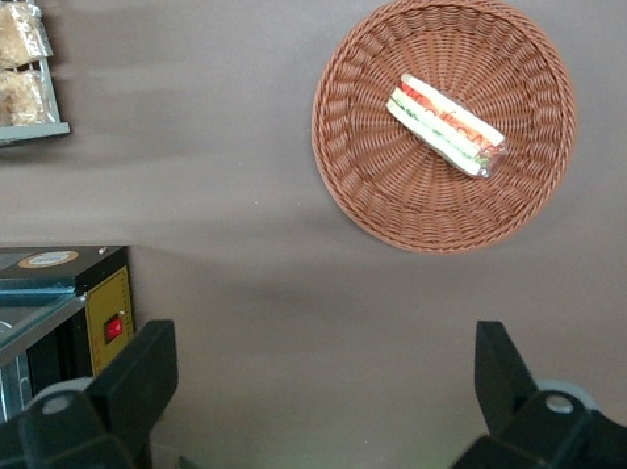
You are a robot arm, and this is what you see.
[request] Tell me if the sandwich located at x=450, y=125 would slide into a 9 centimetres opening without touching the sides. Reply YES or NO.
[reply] YES
